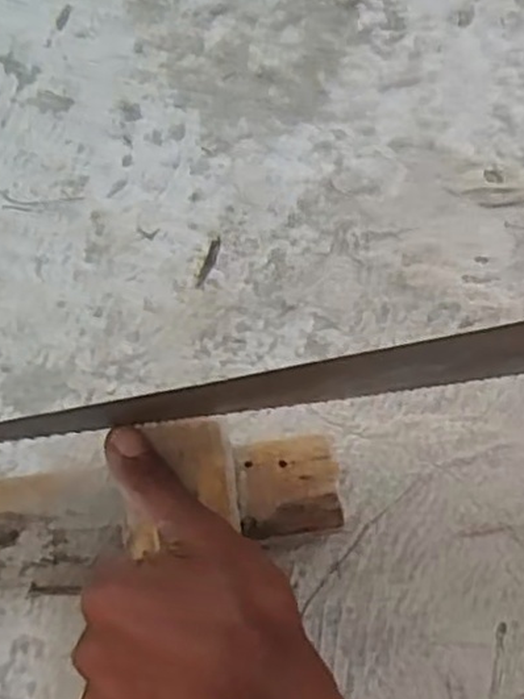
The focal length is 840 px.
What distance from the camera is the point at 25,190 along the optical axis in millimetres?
540

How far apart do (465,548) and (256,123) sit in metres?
0.29

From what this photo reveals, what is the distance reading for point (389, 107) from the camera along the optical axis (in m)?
0.54

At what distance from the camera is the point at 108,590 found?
1.206 feet

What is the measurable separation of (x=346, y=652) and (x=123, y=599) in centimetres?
13.2

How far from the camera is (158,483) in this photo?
0.38m

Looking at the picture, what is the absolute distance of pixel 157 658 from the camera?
35.3cm

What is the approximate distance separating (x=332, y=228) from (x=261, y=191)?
1.99 inches

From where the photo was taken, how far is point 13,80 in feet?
1.86

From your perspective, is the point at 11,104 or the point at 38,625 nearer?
the point at 38,625

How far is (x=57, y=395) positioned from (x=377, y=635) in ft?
0.73

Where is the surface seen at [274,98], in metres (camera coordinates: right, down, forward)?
(0.009, -0.163, 0.550)

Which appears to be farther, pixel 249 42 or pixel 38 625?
pixel 249 42

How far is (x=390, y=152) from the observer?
20.88 inches

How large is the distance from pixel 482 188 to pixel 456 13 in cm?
13.6

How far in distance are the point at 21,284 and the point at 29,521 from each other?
0.16 metres

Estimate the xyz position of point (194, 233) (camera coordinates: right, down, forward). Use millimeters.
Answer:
(-41, -71, 517)

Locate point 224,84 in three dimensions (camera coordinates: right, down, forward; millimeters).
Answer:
(-24, -173, 556)

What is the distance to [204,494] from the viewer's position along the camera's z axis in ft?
1.31

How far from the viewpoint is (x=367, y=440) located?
0.47 metres
